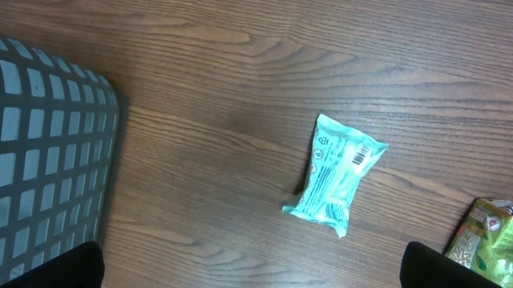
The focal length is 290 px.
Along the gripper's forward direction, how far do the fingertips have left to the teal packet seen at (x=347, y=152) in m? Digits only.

0.226

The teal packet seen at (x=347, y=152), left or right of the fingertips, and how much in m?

0.116 to the right

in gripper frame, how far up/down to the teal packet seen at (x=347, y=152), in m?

0.066 down

